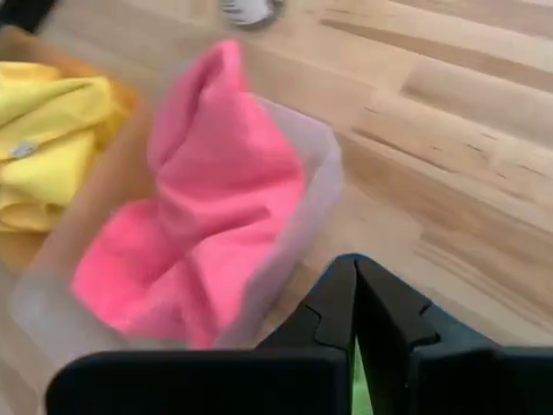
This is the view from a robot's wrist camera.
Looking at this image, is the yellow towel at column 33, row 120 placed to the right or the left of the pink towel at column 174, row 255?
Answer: left
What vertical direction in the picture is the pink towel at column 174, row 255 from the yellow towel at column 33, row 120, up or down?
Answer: down
